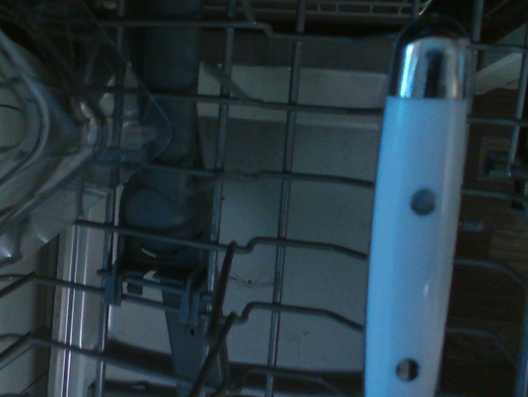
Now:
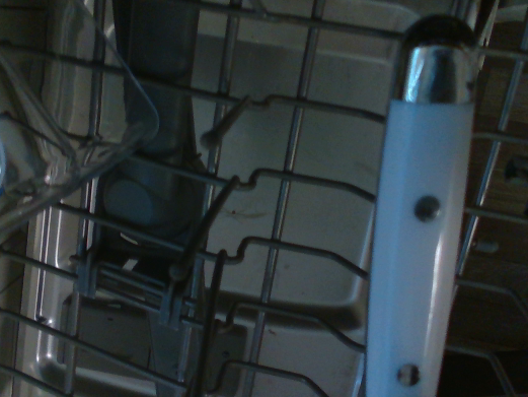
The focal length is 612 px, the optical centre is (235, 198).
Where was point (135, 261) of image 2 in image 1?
[155, 271]
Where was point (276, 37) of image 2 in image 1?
[274, 112]
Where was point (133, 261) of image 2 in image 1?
[153, 271]
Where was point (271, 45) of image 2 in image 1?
[270, 120]
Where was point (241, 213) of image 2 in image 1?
[256, 279]
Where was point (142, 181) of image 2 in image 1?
[159, 188]
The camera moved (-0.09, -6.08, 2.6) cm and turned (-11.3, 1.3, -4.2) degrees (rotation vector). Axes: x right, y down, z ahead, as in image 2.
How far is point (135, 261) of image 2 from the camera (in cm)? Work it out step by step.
Same point in image 1: (155, 271)
Lens distortion: small
Corrected for the turn = (155, 271) rotated by (11.3, -1.3, 4.2) degrees = (140, 143)
Shift in y = 143 - 261 = -118 px
Pixels from centre = 143 - 198 = -55 px
Depth = (focal length * move down - pixels from centre * move ahead) / shift = (612 * (-6.08) - (-55) * 2.6) / (-118) = (-3720.96 - (-143)) / (-118) = -3577.96 / (-118) = 30.3 cm
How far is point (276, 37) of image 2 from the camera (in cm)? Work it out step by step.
Same point in image 1: (274, 112)
Lens distortion: small
Corrected for the turn = (274, 112) rotated by (11.3, -1.3, 4.2) degrees = (273, -13)
Shift in y = -13 - 37 = -50 px
Pixels from centre = -13 - 198 = -211 px
Depth = (focal length * move down - pixels from centre * move ahead) / shift = (612 * (-6.08) - (-211) * 2.6) / (-50) = (-3720.96 - (-548.6)) / (-50) = -3172.36 / (-50) = 63.4 cm
